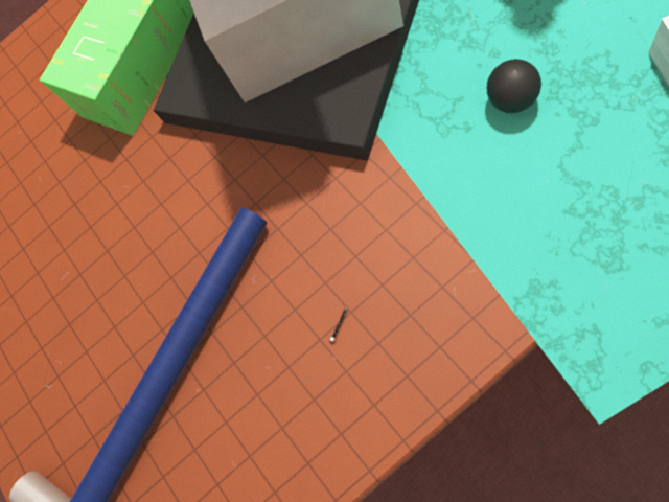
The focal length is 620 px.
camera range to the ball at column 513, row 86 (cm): 45.7
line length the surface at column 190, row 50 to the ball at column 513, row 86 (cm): 28.3
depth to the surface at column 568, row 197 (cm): 46.1
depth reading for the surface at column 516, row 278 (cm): 45.0
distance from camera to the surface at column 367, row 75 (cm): 50.2
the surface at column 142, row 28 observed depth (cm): 52.8
